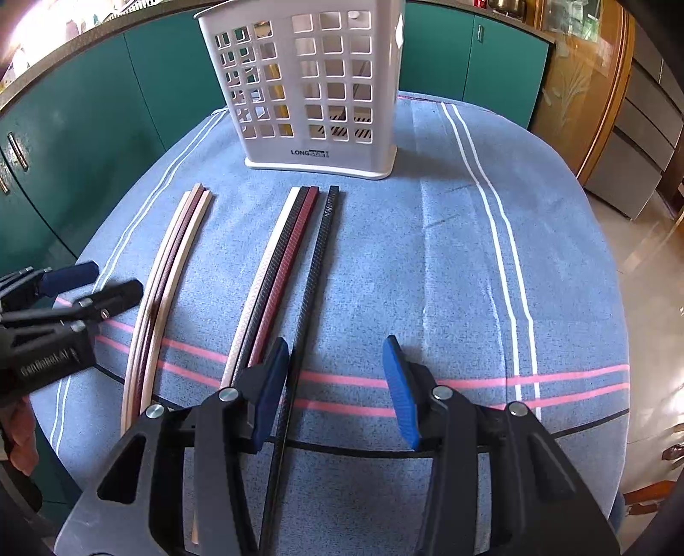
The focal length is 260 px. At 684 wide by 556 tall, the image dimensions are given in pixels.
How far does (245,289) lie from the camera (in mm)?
152

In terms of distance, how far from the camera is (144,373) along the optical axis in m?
0.119

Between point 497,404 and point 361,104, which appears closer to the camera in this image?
point 497,404

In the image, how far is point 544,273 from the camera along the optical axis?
0.479ft

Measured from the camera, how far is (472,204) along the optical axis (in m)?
0.182

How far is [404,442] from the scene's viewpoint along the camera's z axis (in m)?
0.103

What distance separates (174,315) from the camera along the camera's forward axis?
0.142 m

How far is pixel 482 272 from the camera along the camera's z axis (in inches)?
5.94

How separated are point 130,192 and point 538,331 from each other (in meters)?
0.407

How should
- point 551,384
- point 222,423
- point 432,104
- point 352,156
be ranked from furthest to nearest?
1. point 432,104
2. point 352,156
3. point 551,384
4. point 222,423

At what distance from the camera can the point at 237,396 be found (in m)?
0.073

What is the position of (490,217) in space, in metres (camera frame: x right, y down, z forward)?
(0.116, -0.046, 0.174)

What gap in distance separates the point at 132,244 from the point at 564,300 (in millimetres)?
347

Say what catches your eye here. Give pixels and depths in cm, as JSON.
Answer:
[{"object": "blue striped cloth", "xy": [427, 256], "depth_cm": 16.0}, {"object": "white slotted utensil holder", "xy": [311, 86], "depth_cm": 14.5}]

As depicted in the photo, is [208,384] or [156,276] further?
[156,276]

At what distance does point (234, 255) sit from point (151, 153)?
2.056ft

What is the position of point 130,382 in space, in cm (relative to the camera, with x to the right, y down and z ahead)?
(-12.8, 6.4, 11.4)

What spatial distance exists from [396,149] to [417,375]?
0.208 metres
